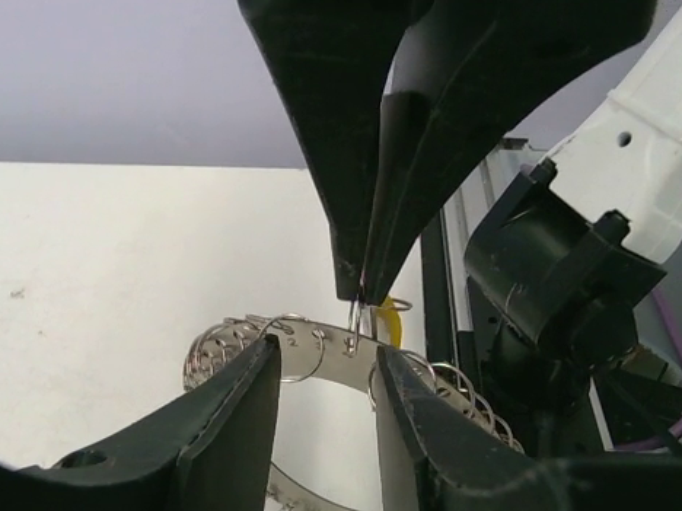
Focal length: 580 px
Between the spot at 561,414 and the spot at 284,143, what's the distance, in centimetres? Reply in plain English. I'd say 39.1 centimetres.
What's the distance from my viewpoint to the spot at 561,414, in centimetres? Reply in plain English. It's roughly 34.9 centimetres from the lens.
If I'm looking through this camera, how far away is the spot at 314,131, in centimetres? Reply in plain English. Roughly 11.1 centimetres from the viewpoint.
From where the camera stands, is the spot at 284,143 or the spot at 128,288 closer? Reply in plain English. I'd say the spot at 128,288.
Give me the depth of the spot at 400,277. I need it in centimetres. Reply in plain English. It's about 45.7 centimetres away.
